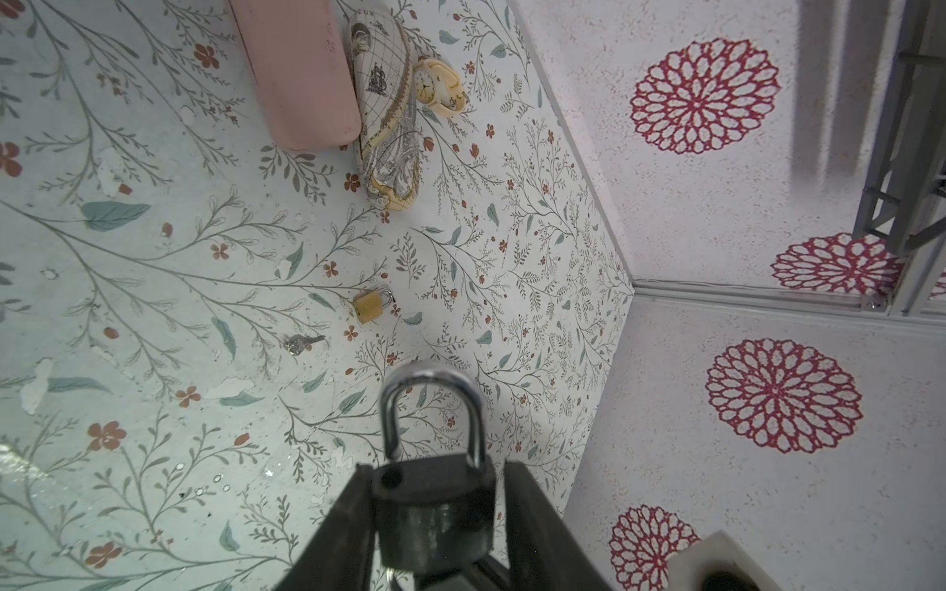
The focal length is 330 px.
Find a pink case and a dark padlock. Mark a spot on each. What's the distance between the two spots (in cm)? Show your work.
Pink case: pixel (287, 31), depth ≈ 23.9 cm
Dark padlock: pixel (435, 495), depth ≈ 8.6 cm
Offset across the image ≈ 25.2 cm
Depth offset = 23.9 - 8.6 = 15.3 cm
Total distance = √(offset across the image² + depth offset²) = √(25.2² + 15.3²) = 29.5 cm
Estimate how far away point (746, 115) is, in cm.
46.1
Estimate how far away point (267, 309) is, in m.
0.277
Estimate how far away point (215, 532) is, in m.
0.268
